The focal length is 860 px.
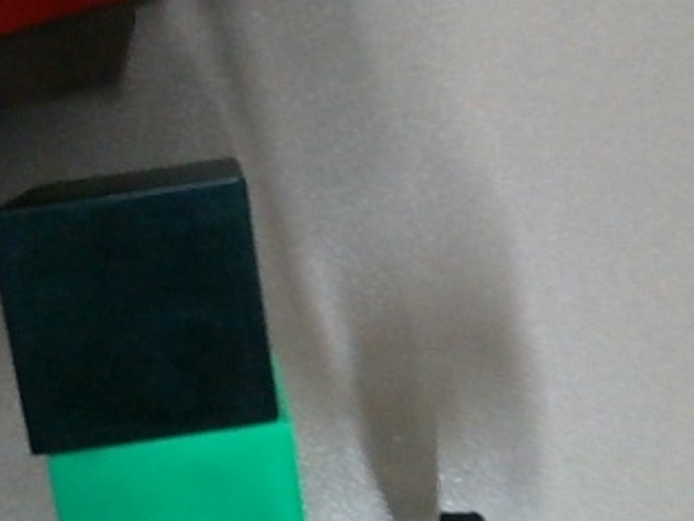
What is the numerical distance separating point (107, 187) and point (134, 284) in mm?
20

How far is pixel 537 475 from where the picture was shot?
163 mm

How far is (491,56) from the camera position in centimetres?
14.8

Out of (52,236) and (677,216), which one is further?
(677,216)

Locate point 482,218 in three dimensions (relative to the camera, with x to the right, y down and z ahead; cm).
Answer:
(2.3, -0.7, 15.2)

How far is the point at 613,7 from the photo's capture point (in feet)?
0.489

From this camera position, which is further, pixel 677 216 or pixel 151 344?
pixel 677 216

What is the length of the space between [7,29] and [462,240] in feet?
0.277

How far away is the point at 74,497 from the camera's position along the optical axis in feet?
0.372

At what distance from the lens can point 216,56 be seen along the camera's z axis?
141 millimetres

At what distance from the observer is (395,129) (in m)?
0.147

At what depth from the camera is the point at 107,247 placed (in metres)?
0.101

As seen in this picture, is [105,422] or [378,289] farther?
[378,289]

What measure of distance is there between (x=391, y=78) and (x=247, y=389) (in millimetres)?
64

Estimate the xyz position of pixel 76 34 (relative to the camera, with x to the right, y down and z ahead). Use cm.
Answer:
(-4.5, -3.8, 13.7)

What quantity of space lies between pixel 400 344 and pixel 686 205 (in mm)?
56

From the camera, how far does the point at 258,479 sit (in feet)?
0.385

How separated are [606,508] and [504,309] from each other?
43 millimetres

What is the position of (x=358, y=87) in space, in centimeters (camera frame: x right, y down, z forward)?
(0.2, -2.9, 14.5)

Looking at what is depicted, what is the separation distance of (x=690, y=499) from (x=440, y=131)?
0.084 m

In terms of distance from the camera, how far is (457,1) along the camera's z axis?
0.145 metres
